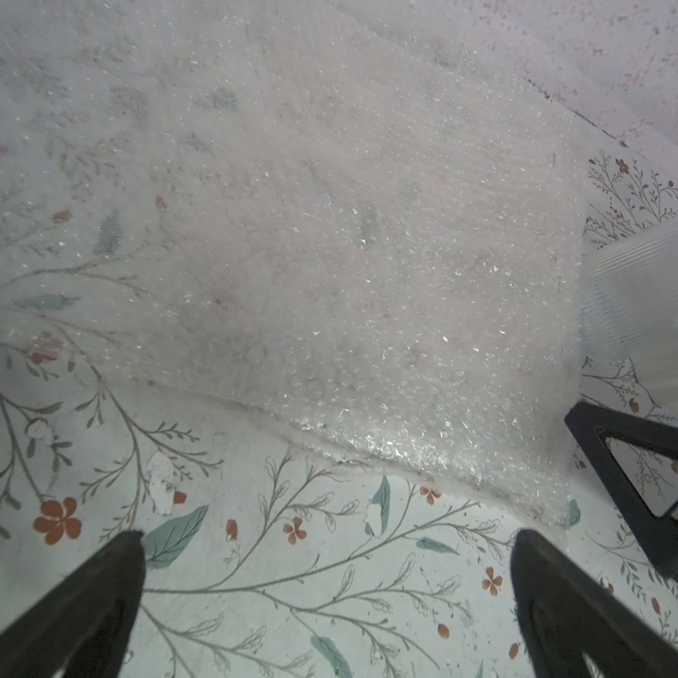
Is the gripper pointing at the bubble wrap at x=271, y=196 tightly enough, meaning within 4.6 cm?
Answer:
no
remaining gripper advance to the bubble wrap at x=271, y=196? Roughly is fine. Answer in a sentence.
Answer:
The along-axis distance from the fingertips to the bubble wrap at x=271, y=196 works out to 19 cm.
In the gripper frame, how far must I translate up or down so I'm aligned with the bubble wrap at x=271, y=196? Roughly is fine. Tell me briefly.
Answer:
It's 5 cm up.
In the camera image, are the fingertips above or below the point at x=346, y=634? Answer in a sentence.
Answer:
The fingertips appear above the point at x=346, y=634 in the camera image.
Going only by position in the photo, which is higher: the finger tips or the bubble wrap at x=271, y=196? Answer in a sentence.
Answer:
The bubble wrap at x=271, y=196 is higher in the photo.
